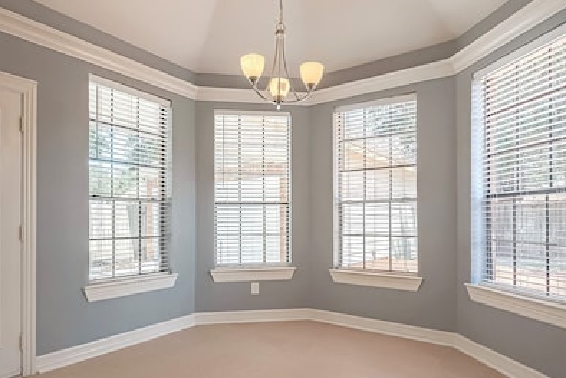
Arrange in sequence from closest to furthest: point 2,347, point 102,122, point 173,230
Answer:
point 2,347 < point 102,122 < point 173,230

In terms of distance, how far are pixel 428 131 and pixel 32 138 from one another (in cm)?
343

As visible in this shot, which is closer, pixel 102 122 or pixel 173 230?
pixel 102 122

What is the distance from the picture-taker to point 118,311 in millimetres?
3579

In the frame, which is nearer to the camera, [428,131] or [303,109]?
[428,131]

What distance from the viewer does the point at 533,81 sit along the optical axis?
9.92 feet

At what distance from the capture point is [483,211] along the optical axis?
3535mm

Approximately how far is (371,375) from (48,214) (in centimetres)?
277

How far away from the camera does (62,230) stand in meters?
3.16

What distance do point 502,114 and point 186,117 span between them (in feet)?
9.74

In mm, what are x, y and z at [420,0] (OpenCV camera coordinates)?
(1194, -1653, 3623)

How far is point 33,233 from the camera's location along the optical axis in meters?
2.94

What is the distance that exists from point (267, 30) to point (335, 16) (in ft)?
2.23

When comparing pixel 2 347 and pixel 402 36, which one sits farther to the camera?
pixel 402 36

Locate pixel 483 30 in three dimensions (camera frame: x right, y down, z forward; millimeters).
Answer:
(1650, -1310, 3450)

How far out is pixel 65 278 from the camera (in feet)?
10.4

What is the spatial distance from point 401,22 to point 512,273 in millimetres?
2396

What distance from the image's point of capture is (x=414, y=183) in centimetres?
405

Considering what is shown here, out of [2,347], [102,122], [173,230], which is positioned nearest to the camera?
[2,347]

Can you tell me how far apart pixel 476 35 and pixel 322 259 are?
2624mm

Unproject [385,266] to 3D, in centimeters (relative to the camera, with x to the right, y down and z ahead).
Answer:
(104, 79, 420)

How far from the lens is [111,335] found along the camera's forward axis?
350cm

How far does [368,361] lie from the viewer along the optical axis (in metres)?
3.35
